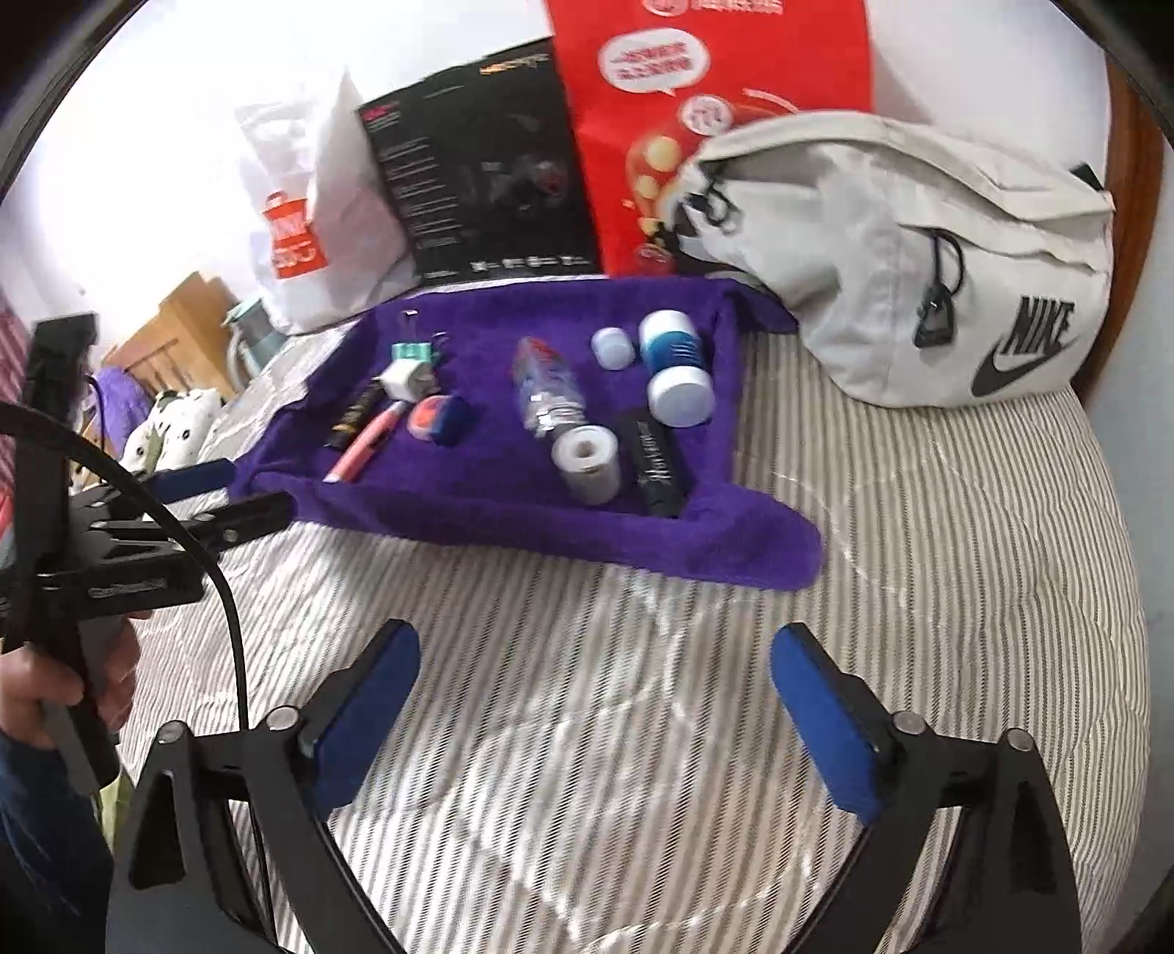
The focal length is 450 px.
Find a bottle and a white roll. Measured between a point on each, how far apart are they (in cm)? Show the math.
Bottle: at (552, 405), depth ≈ 24.4 cm
White roll: at (585, 455), depth ≈ 23.1 cm
Offset in the image plane ≈ 3.4 cm
Depth offset = 24.4 - 23.1 = 1.3 cm
Total distance = √(offset in the image plane² + depth offset²) = √(3.4² + 1.3²) = 3.6 cm
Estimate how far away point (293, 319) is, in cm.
43.5
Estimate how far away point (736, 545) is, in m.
0.19
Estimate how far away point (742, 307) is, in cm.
28.5
